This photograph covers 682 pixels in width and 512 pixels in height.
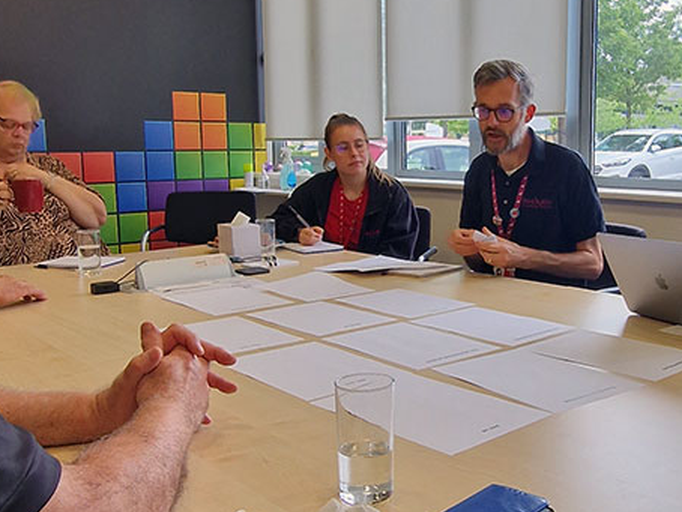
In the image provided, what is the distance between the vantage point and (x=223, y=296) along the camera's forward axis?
7.06ft

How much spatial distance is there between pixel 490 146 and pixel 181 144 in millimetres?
3062

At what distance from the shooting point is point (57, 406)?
1.16 meters

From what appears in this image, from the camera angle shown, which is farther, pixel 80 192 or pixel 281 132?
pixel 281 132

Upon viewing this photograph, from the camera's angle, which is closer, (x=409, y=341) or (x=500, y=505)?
(x=500, y=505)

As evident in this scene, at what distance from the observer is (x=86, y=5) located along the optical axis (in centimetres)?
488

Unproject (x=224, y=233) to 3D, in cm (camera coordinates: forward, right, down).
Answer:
(275, -42, -8)

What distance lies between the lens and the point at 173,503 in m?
0.93

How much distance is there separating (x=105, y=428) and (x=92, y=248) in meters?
1.47

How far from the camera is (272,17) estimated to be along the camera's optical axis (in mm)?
5666

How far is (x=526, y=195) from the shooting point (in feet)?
9.04

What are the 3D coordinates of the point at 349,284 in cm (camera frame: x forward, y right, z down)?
(229, 3, 9)

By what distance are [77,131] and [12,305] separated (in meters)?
3.07

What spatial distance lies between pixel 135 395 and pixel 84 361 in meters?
0.46

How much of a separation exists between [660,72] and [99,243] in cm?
271

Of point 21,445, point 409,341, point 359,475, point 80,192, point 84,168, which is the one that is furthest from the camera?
point 84,168

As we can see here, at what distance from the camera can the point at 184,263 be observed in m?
2.37

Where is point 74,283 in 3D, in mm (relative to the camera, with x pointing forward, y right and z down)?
(2412, -837, 84)

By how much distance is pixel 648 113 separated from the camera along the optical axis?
3.68m

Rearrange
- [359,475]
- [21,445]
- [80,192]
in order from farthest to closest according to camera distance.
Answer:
[80,192] > [359,475] > [21,445]

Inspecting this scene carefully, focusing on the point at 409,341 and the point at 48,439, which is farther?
the point at 409,341

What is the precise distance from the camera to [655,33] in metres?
3.60

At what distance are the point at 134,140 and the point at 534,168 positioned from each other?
3.20 m
